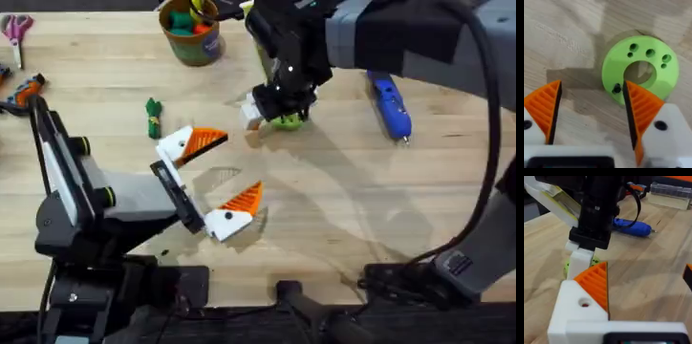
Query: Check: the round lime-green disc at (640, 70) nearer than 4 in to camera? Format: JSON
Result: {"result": false}
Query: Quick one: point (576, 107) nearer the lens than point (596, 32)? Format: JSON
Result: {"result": false}
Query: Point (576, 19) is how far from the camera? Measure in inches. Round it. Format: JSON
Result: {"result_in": 8}
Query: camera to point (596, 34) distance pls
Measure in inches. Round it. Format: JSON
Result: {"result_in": 8}
